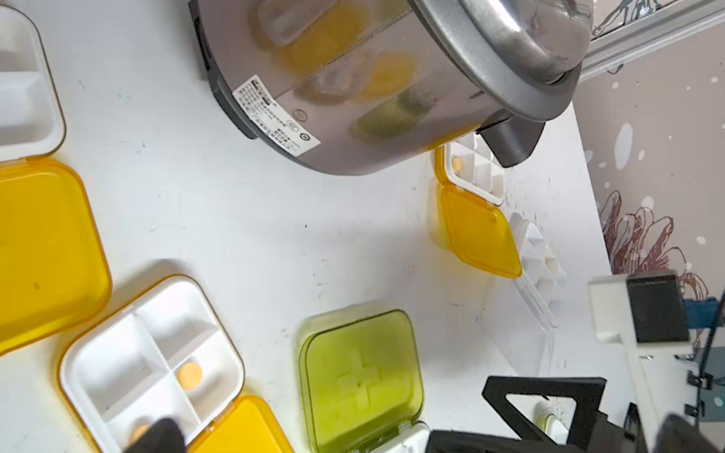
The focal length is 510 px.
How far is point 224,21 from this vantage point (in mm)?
265

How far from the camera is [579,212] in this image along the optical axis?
66.3 centimetres

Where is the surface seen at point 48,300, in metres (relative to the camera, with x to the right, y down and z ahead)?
(-0.135, 0.028, 0.244)

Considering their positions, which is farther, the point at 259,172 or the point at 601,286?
the point at 259,172

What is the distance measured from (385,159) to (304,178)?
0.238 feet

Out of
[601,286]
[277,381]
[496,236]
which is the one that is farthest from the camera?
[496,236]

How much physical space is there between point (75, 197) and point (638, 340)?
28.2cm

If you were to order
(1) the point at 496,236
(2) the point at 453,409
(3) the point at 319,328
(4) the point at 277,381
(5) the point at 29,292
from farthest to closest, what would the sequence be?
(1) the point at 496,236 → (2) the point at 453,409 → (3) the point at 319,328 → (4) the point at 277,381 → (5) the point at 29,292

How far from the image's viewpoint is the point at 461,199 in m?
0.467

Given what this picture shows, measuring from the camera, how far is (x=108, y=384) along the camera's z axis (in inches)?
9.74

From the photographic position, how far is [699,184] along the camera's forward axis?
65.3 centimetres

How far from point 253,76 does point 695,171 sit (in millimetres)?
651

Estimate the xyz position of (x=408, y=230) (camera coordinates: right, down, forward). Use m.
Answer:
(0.040, 0.001, 0.419)

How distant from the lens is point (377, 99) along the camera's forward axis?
0.815 feet

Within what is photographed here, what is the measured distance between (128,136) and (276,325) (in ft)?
0.426

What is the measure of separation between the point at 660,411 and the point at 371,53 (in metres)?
0.217

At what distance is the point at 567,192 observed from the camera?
652 millimetres

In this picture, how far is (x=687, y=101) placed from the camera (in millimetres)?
667

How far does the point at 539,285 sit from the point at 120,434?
0.412 metres

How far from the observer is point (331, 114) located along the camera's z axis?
0.265m

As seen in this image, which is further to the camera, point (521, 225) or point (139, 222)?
point (521, 225)

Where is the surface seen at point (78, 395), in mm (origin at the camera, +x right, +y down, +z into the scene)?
(-115, 63, 235)
